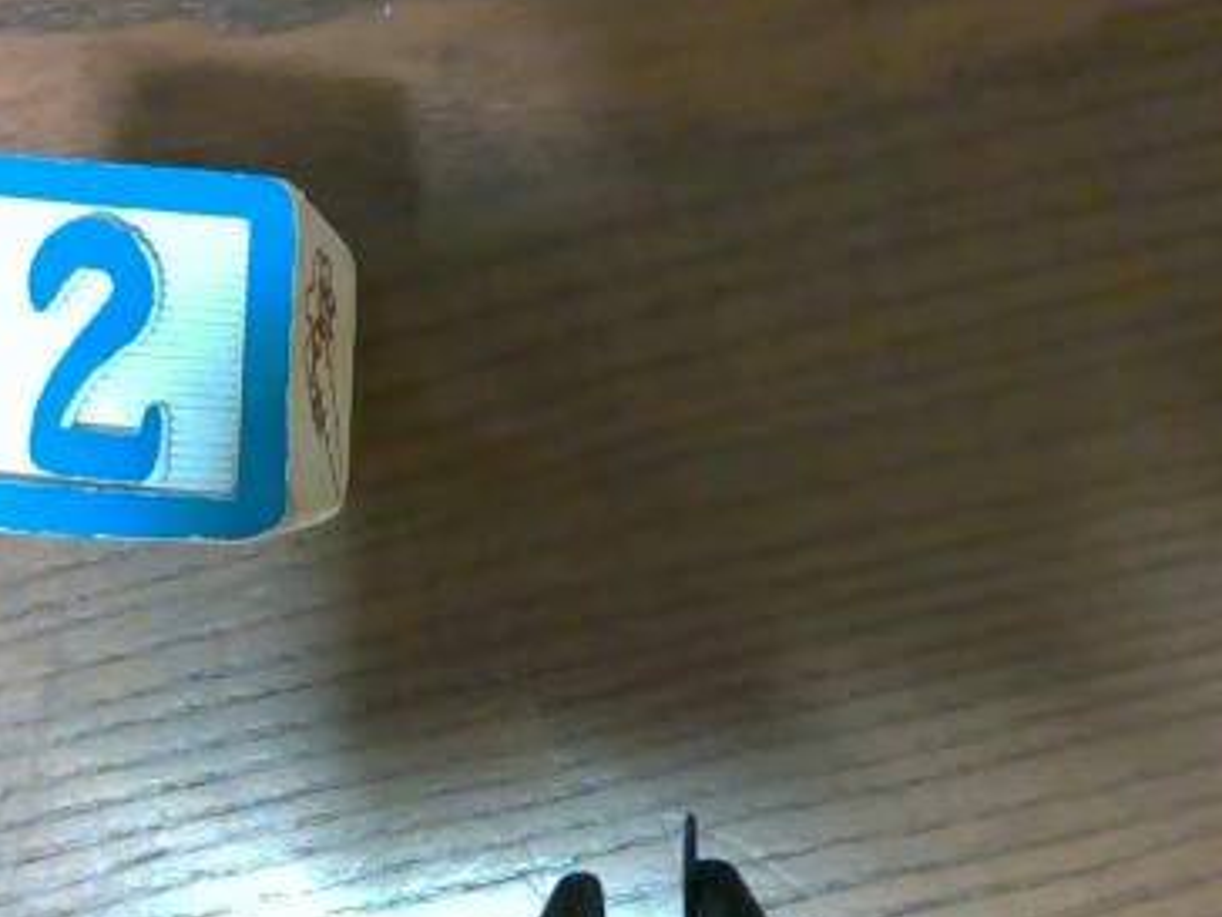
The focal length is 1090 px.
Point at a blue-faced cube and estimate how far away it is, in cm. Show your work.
Location: (139, 290)
Edge pixels: (126, 534), (141, 169)
Size in the image = √((141 − 126)² + (534 − 169)²) = 365 px
Actual size ≈ 2.9 cm
Distance from the camera = focal length × actual size / size in the image = 1090 × 2.9 / 365 = 8.7 cm
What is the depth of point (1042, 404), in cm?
12.5
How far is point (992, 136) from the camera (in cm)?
12.1
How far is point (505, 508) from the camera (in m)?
0.120
